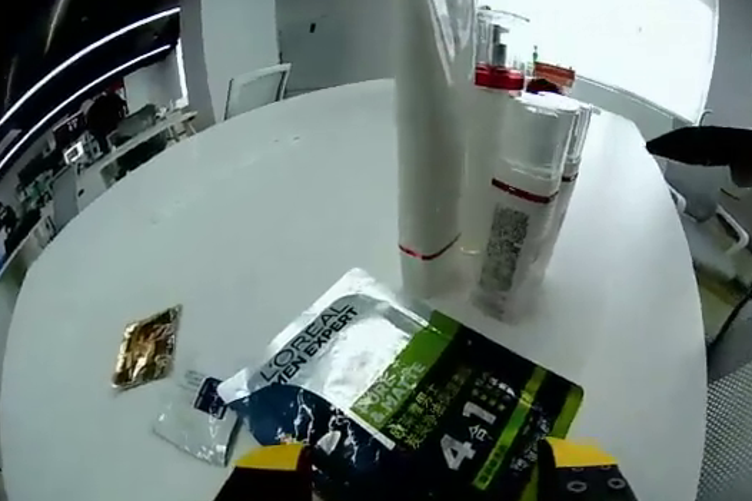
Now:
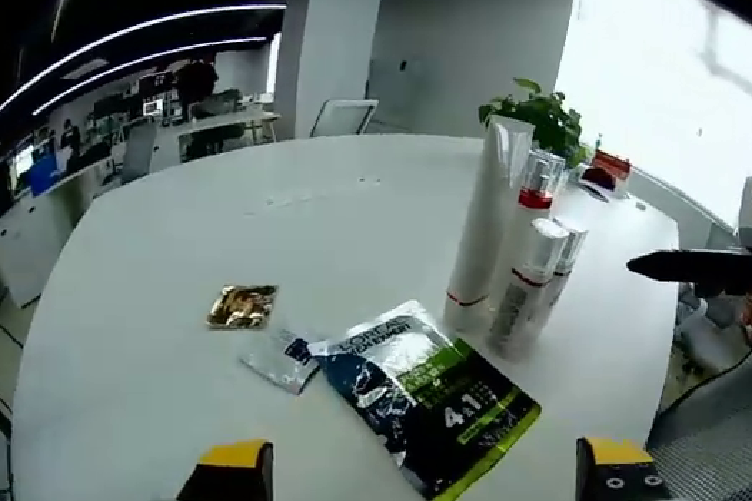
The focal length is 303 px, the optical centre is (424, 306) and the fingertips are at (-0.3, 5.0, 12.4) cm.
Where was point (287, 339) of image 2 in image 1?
[195, 383]
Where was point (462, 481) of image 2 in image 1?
out of view
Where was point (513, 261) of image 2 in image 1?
[492, 169]
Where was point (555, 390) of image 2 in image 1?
[588, 352]
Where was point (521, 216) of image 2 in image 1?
[485, 101]
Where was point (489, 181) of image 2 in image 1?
[425, 57]
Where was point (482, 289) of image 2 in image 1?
[450, 228]
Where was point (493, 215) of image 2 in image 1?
[442, 108]
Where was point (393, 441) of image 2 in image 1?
out of view
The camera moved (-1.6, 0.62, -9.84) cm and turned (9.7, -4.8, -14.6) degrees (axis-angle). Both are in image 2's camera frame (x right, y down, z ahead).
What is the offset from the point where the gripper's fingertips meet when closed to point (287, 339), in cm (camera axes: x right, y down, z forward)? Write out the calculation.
Match in image 1: (195, 383)
Lens distortion: too large to triangulate
Depth by eye ≈ 24.2 cm
Right of the camera ≈ -11.8 cm
Down from the camera ≈ 2.8 cm
From the fingertips = (right, down, depth) − fingertips = (-11.8, 2.8, 24.2) − (-0.3, 5.0, 12.4) = (-11.5, -2.2, 11.8) cm
Between the fingers? no
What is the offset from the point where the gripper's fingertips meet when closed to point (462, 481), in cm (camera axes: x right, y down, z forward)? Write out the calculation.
Match in image 1: out of view, so can't triangulate
Depth by eye ≈ 17.3 cm
Right of the camera ≈ 2.5 cm
Down from the camera ≈ 11.4 cm
From the fingertips = (right, down, depth) − fingertips = (2.5, 11.4, 17.3) − (-0.3, 5.0, 12.4) = (2.8, 6.4, 4.9) cm
Between the fingers? no
